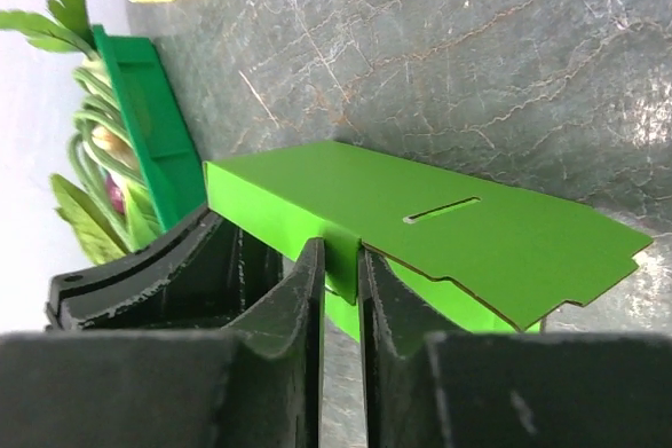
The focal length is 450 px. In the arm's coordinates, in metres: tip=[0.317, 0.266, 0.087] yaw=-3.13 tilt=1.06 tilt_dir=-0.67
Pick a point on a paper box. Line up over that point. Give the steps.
Paper box: pixel (362, 194)
Spot straight below the gripper: (483, 206)
Offset right in the image ≈ -0.016 m
Offset up in the image ≈ 0.011 m
Image right, in the arm's axes = (cos(yaw), sin(yaw)) = (cos(-3.13), sin(-3.13)) = (-1.000, -0.012)
Image up, in the arm's axes = (-sin(yaw), cos(yaw)) = (0.012, -1.000)
Move = offset right × image right + offset up × image up = -0.016 × (-1.000, -0.012) + 0.011 × (0.012, -1.000) = (0.016, -0.011) m
Goal = tip + move = (0.317, 0.266) + (0.016, -0.011) = (0.333, 0.255) m
Length of the move = √(0.016² + (-0.011)²) = 0.019 m
Already lined up (within 0.02 m)? 0.019 < 0.02, so yes
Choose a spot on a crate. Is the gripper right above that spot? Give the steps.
Crate: pixel (144, 114)
Spot straight below the gripper: (483, 206)
Offset right in the image ≈ -0.394 m
Offset up in the image ≈ 0.007 m
Image right, in the arm's axes = (cos(yaw), sin(yaw)) = (cos(-3.13), sin(-3.13)) = (-1.000, -0.012)
Image up, in the arm's axes = (-sin(yaw), cos(yaw)) = (0.012, -1.000)
Move = offset right × image right + offset up × image up = -0.394 × (-1.000, -0.012) + 0.007 × (0.012, -1.000) = (0.394, -0.002) m
Goal = tip + move = (0.317, 0.266) + (0.394, -0.002) = (0.711, 0.264) m
Length of the move = √(0.394² + (-0.002)²) = 0.394 m
Lined up (within 0.02 m)? 0.394 ≥ 0.02, so no
